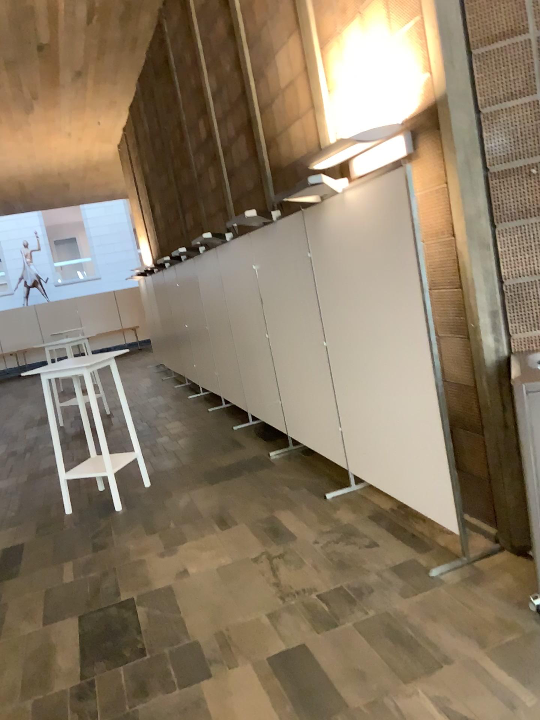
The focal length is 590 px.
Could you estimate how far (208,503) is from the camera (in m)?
4.37

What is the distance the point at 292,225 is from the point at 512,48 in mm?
1768

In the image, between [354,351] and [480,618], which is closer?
[480,618]

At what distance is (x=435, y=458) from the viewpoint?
9.75 ft

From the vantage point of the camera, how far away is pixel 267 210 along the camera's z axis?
4195mm

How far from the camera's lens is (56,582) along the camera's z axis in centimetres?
356

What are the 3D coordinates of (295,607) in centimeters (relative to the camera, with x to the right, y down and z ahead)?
(13, 121, 281)

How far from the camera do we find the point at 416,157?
2963 millimetres

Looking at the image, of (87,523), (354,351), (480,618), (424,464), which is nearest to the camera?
(480,618)

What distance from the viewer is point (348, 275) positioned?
340cm

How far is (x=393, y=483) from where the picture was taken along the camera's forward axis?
3.50 metres

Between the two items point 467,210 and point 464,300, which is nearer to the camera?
point 467,210

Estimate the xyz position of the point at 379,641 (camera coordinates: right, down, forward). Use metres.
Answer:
(0.46, 1.19, 2.45)

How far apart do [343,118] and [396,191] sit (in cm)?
83

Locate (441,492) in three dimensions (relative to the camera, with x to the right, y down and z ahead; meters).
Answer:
(0.87, 0.71, 2.99)

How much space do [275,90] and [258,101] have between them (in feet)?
1.17

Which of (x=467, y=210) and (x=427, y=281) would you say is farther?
(x=427, y=281)

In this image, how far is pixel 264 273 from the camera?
15.6ft

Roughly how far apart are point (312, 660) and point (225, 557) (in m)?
1.14

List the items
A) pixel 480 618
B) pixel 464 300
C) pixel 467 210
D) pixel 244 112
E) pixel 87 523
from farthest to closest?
pixel 244 112
pixel 87 523
pixel 464 300
pixel 467 210
pixel 480 618

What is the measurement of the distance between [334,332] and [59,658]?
2.31m

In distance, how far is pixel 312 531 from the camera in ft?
11.8

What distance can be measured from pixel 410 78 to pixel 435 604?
2.46 metres
